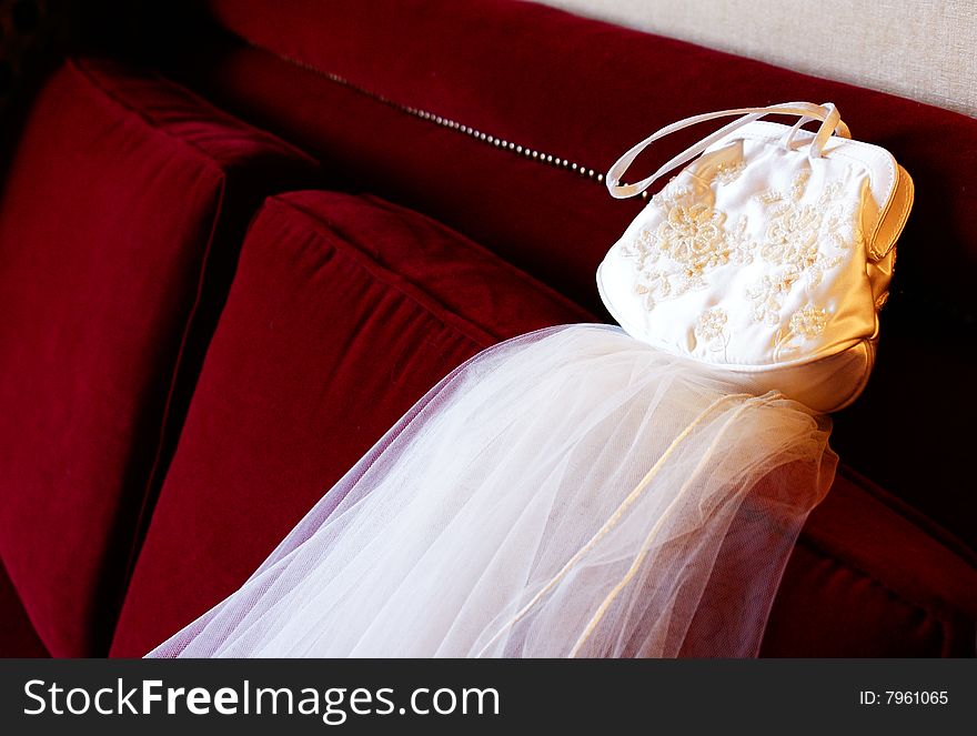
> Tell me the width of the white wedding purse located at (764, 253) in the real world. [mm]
197 mm
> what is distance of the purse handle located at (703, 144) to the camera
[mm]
958 mm
